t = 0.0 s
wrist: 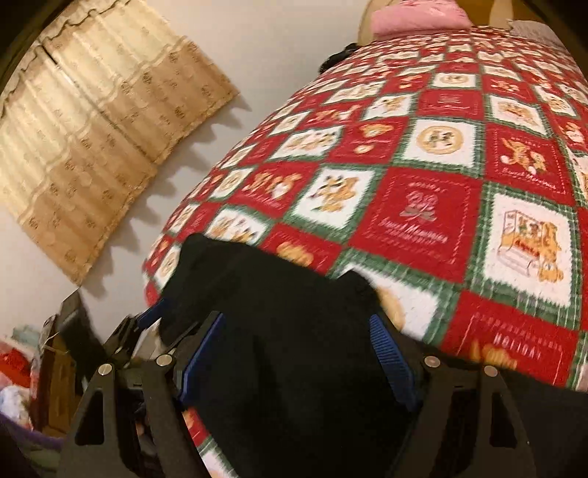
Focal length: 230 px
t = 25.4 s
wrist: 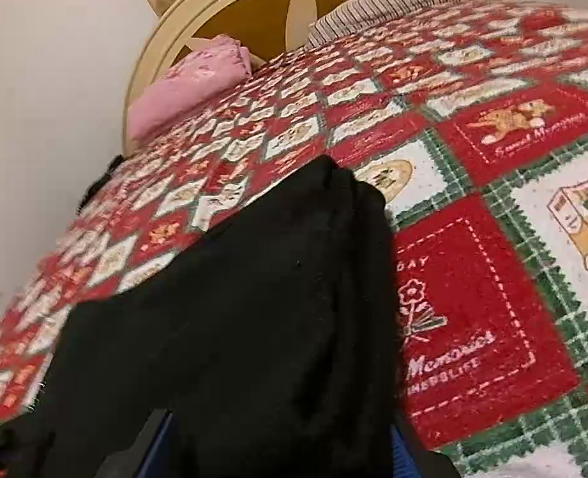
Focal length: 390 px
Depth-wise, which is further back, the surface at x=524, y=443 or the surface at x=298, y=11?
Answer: surface at x=298, y=11
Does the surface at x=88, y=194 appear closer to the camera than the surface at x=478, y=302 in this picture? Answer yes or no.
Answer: No.
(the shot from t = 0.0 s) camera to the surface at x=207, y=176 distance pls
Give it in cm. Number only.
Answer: 56.2
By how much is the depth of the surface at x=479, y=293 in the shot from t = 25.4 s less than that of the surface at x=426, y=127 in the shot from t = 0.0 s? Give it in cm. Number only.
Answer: 6.7
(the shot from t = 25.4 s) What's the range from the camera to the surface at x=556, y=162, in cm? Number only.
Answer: 14.2
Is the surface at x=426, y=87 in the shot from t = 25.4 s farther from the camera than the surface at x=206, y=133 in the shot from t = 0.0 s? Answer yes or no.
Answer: No.
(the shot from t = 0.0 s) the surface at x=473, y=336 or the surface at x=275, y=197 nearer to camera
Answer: surface at x=473, y=336
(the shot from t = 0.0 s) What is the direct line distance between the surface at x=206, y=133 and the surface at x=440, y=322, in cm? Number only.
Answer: 149.0
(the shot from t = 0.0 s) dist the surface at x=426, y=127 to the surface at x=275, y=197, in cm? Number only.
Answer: 20.2
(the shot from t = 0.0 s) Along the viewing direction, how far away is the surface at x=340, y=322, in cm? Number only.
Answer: 13.3
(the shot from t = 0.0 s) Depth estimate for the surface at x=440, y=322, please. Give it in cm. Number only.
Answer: 10.3
